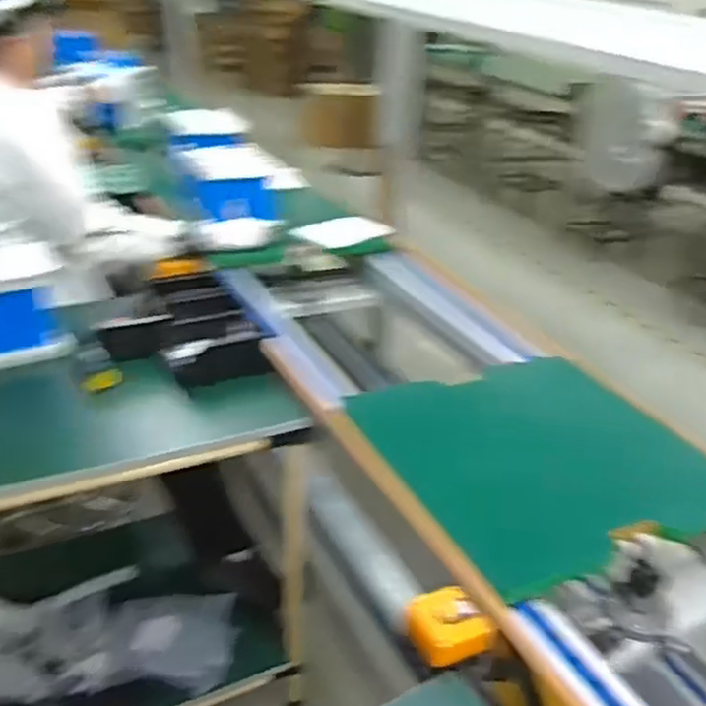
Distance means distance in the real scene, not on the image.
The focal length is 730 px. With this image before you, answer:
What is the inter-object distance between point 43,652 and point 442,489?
0.986m

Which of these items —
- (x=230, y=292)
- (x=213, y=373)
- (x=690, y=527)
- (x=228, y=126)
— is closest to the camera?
(x=690, y=527)

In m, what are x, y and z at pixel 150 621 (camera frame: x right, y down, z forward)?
(-0.456, 0.611, 1.640)

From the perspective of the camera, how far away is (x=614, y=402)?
4.304ft

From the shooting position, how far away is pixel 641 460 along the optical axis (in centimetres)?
128.4

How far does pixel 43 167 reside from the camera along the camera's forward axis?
1.915m

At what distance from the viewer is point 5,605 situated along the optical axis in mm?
1647

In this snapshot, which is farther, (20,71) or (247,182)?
(247,182)

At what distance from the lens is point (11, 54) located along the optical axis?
5.800 ft

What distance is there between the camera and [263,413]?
1613 mm

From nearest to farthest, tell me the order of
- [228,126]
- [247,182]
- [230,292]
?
[230,292] → [247,182] → [228,126]

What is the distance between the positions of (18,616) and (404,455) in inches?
37.93

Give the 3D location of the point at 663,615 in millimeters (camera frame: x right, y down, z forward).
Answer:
(457, 386, 999)

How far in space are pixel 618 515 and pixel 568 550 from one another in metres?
0.114

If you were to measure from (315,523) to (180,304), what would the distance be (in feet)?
1.652

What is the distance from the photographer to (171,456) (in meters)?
1.339

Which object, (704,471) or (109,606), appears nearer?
(704,471)

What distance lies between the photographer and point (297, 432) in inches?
53.31

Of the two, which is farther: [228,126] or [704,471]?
[228,126]

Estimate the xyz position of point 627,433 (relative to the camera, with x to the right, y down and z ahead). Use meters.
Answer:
(0.506, 0.148, 1.297)

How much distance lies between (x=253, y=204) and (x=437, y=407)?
3.200 feet

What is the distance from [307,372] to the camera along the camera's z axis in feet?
4.401

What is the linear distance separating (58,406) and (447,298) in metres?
0.943
